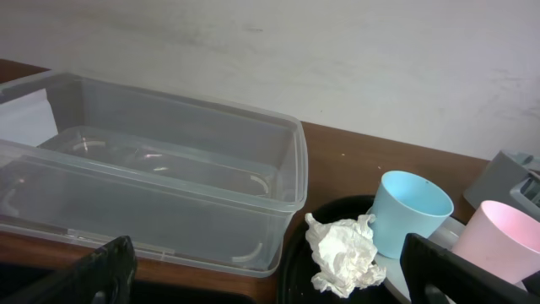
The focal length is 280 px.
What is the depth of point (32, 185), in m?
0.237
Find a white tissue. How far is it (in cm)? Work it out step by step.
Location: (340, 241)
Edge pixels: (312, 257), (375, 249)
Span in the image = sqrt((375 - 312)^2 + (257 - 249)^2) = 64 px
True span ≈ 6.3 cm
Depth = focal length * true span / span in the image = 280 * 6.3 / 64 = 27.6 cm
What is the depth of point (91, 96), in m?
0.374
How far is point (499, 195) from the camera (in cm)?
43.6
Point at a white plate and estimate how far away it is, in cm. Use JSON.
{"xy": [445, 236], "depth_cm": 38.1}
